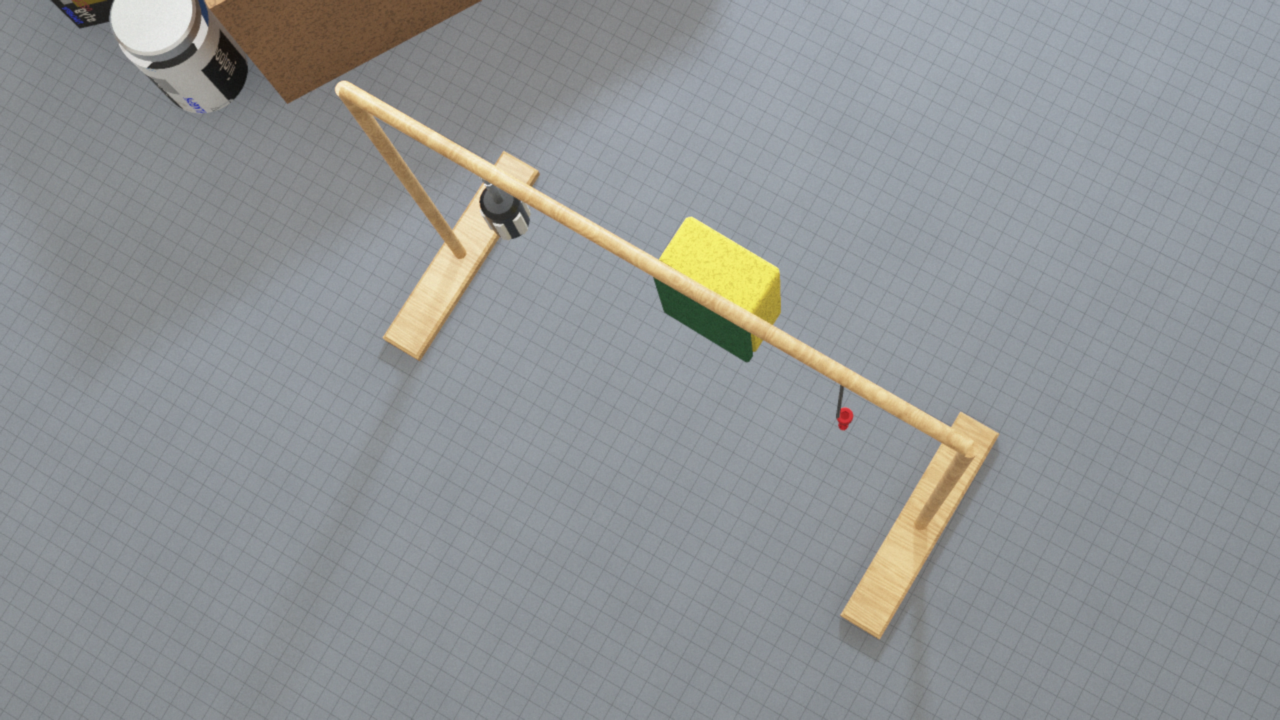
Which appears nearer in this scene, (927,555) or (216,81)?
(927,555)

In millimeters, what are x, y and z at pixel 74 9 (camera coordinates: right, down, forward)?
(-416, -258, 1235)

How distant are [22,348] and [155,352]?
0.10 m

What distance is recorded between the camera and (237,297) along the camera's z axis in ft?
3.97

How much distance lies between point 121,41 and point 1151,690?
812 millimetres

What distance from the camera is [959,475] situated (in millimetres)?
870

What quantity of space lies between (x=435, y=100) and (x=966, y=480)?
1.539ft

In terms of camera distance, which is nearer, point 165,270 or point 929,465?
point 929,465

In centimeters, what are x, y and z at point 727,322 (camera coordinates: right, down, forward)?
(4.5, -1.9, 85.6)

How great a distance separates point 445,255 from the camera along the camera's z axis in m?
1.19

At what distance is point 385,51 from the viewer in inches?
48.78

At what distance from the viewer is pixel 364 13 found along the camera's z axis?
1174 millimetres

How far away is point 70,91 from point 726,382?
0.54 m

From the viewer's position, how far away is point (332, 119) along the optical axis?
1232 millimetres

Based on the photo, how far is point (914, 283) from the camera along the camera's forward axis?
116.7 centimetres

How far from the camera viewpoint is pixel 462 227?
1193 mm

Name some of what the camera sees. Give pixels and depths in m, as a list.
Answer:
- jar (181, 51): 1.144 m
